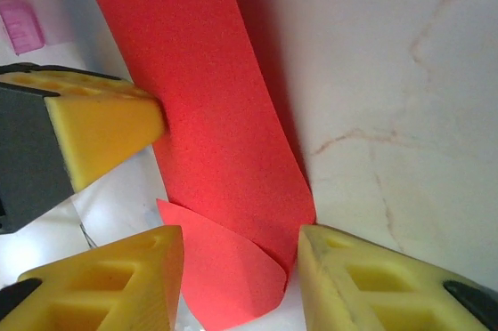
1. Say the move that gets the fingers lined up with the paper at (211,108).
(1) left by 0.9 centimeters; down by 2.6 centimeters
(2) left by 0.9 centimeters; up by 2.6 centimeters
(2) left by 0.9 centimeters; up by 2.6 centimeters
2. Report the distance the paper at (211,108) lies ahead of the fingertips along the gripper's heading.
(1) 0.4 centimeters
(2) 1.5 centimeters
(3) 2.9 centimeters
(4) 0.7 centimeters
(3) 2.9 centimeters
